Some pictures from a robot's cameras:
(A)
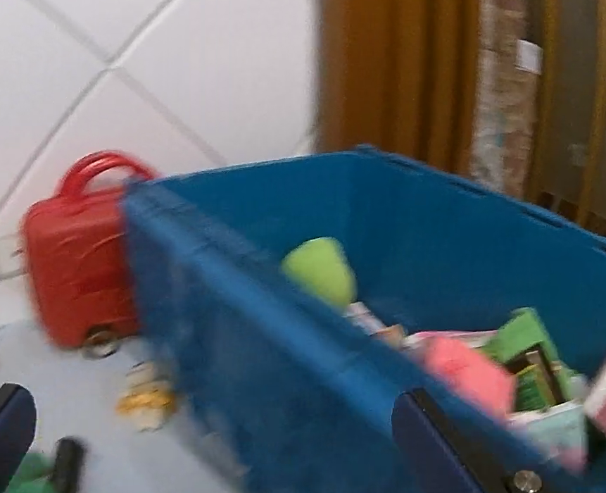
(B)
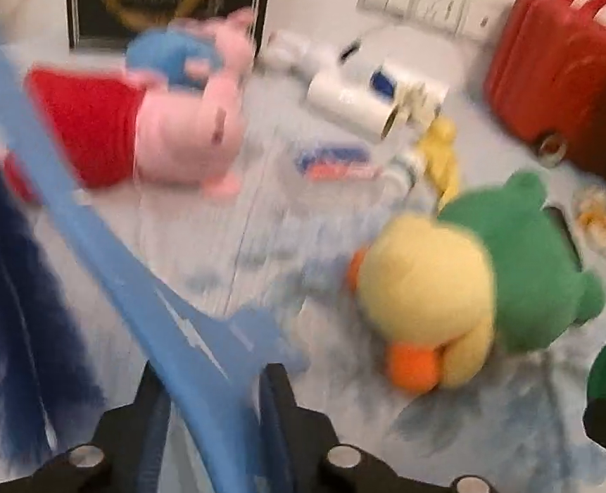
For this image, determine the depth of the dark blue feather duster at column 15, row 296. That's 241 mm.
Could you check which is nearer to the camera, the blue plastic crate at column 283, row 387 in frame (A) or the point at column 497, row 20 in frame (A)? The blue plastic crate at column 283, row 387 in frame (A), by the look of it.
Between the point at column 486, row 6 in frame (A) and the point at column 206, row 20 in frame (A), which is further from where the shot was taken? I think the point at column 486, row 6 in frame (A).
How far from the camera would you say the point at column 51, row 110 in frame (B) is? Depth: 253 mm.
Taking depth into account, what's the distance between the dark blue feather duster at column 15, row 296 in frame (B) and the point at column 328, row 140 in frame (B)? It comes to 332 mm.
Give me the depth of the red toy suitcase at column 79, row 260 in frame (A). 546 mm from the camera.
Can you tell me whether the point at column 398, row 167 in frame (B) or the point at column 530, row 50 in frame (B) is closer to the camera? The point at column 398, row 167 in frame (B) is the nearer one.
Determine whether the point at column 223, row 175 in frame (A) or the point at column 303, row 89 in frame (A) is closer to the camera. The point at column 223, row 175 in frame (A) sits closer.
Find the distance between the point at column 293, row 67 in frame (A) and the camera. Around 849 mm.
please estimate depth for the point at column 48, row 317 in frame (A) The depth is 563 mm.
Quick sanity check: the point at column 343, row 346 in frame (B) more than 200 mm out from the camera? yes
